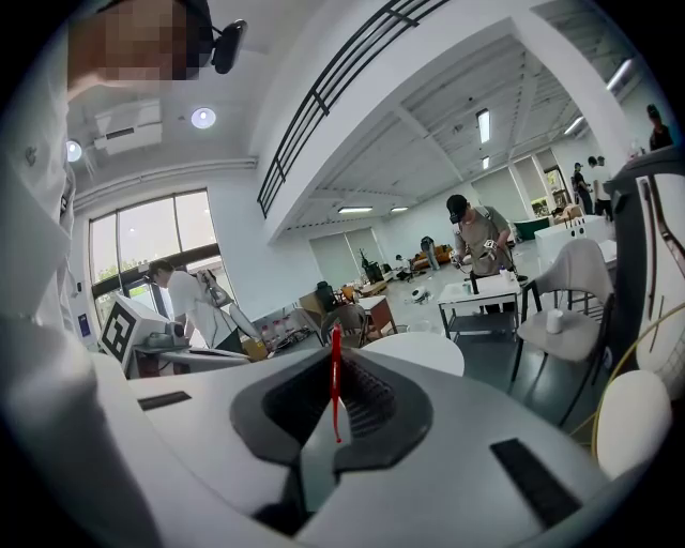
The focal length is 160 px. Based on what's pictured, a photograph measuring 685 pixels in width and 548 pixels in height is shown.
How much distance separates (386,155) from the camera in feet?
7.970

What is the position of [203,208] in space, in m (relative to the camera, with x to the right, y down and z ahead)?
(-3.532, -1.529, 3.286)

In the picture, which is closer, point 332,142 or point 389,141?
point 332,142

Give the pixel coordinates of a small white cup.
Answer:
(553, 320)

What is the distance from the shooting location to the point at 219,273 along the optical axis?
3.324 meters

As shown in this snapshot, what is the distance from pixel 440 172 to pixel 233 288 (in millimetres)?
5947

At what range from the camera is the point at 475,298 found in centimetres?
109.4

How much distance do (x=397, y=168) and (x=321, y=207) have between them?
6.243 ft

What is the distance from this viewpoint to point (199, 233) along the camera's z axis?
315.6 centimetres

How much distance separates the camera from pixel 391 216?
5.976m

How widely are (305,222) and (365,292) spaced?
2.631 meters

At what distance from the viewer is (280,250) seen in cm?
411.8

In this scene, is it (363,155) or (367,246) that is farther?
(367,246)

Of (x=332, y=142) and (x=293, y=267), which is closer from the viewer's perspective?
(x=332, y=142)

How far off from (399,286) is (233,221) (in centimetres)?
507.8

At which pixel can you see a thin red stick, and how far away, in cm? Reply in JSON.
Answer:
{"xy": [335, 387], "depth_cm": 8.8}

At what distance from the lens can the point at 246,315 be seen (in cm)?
324.8

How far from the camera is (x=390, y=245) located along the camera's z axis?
616.8cm

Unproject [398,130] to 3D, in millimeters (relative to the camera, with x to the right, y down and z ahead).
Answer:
(814, -1954, 1818)
